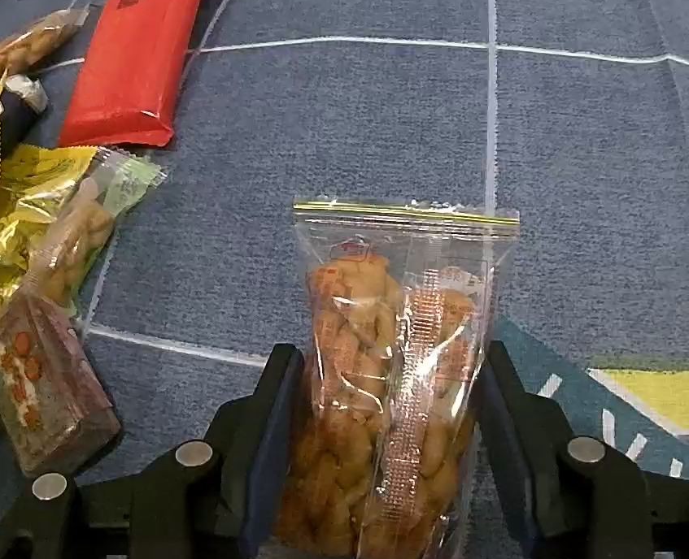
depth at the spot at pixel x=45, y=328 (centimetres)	12.7
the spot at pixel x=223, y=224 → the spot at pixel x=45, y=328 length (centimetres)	6.6
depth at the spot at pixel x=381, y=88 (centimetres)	16.7
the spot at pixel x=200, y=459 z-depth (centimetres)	7.9
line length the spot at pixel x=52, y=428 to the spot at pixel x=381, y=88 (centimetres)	15.2
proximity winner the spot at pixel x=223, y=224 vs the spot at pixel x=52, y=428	spot at pixel x=52, y=428
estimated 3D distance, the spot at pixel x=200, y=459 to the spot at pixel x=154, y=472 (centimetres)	0.8
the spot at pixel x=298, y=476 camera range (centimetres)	10.3
